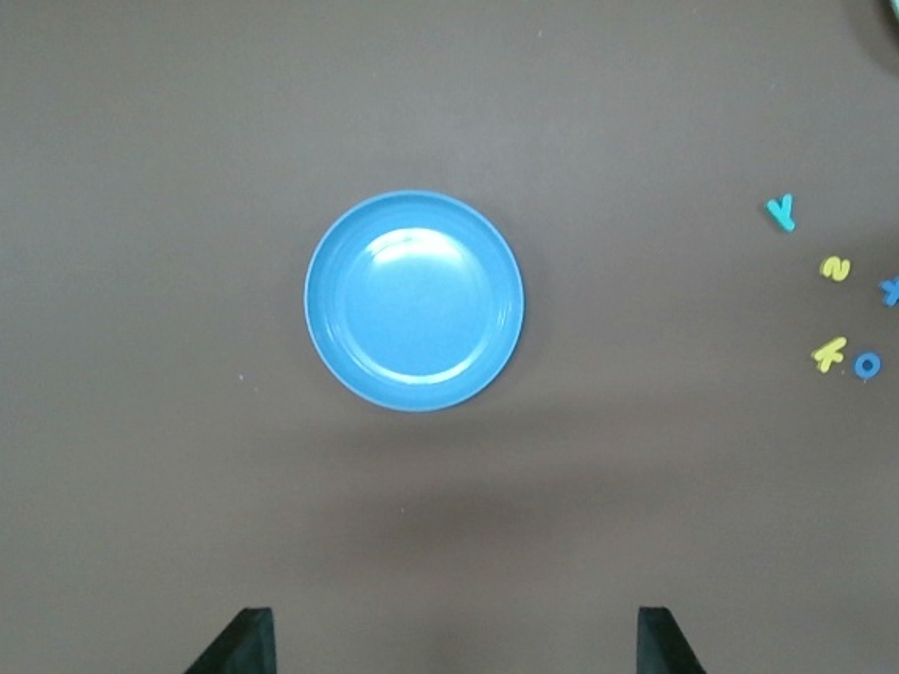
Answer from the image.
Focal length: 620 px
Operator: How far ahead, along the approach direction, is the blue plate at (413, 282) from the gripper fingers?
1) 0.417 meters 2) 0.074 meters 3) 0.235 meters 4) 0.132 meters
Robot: 1
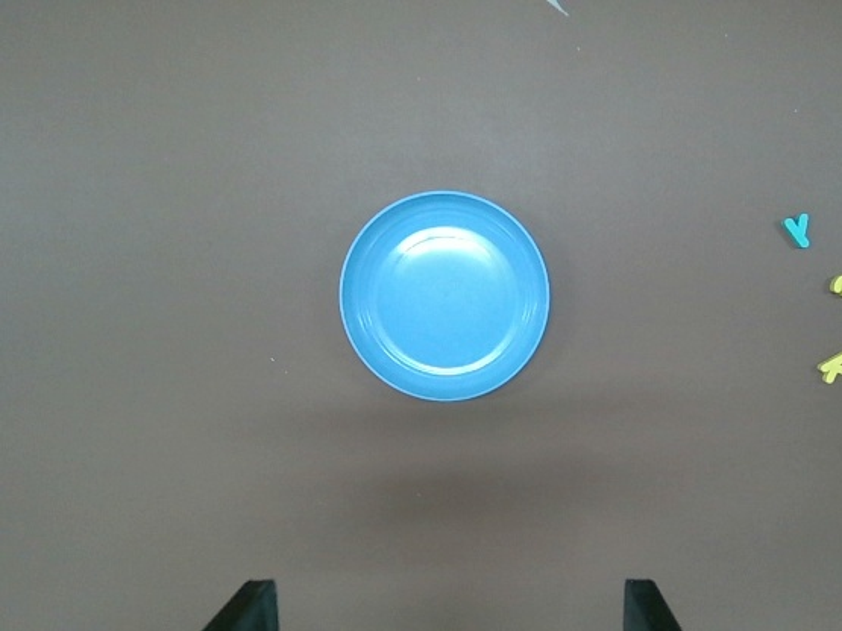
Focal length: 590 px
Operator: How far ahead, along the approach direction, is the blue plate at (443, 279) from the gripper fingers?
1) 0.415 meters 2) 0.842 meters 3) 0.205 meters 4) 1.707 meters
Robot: 1
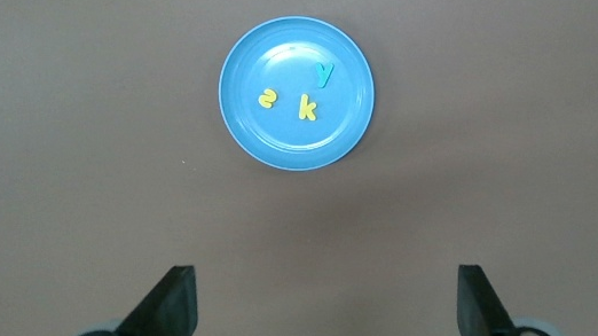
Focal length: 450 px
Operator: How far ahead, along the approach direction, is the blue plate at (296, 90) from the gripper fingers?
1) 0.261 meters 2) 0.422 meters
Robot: 2
